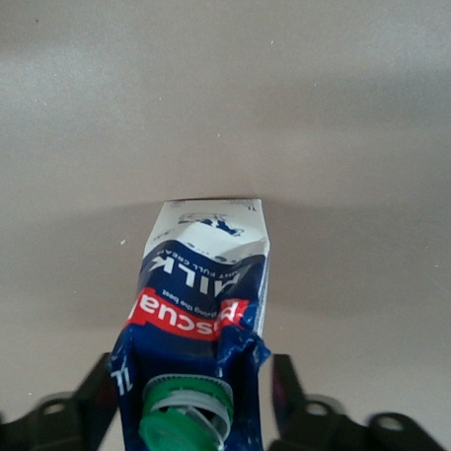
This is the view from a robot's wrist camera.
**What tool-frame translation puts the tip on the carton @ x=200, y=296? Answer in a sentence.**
In gripper coordinates, the offset from the fingertips to the carton @ x=200, y=296 is 0.3 cm to the right, 3.9 cm up and 0.1 cm forward.

